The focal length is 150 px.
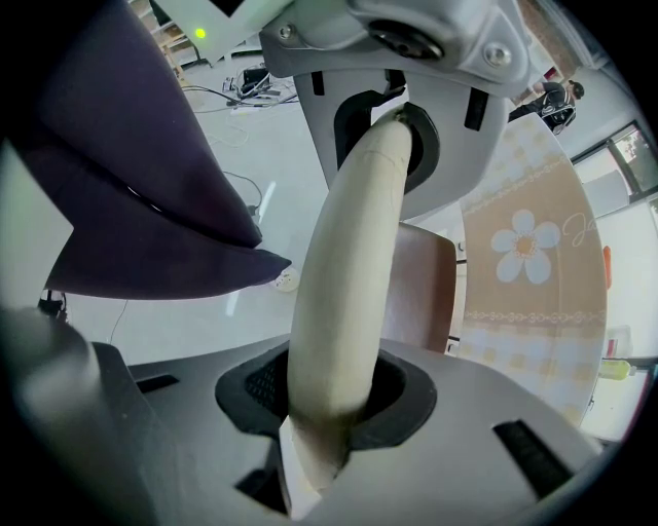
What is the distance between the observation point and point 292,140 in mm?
831

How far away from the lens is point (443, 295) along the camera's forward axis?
0.369 metres

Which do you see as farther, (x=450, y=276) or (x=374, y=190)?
(x=450, y=276)

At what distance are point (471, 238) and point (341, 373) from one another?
523mm

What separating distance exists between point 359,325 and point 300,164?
3.183 ft

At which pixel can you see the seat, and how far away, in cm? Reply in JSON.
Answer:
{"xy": [425, 287], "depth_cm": 37.2}

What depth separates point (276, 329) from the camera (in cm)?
65.9

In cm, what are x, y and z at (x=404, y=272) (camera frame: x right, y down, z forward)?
(19.1, 3.2, 37.3)

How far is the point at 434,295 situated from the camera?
0.370 m

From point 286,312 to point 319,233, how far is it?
27.26 inches

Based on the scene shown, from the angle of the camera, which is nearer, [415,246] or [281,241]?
[415,246]

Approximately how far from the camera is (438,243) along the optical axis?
0.397 metres

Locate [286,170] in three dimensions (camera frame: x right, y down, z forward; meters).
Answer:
(-0.248, -0.516, 0.798)

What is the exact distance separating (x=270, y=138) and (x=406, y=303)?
3.810 feet

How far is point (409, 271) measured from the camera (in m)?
0.374

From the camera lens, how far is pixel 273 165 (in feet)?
2.608

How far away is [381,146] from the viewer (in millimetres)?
57

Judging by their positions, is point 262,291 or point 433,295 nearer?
point 433,295
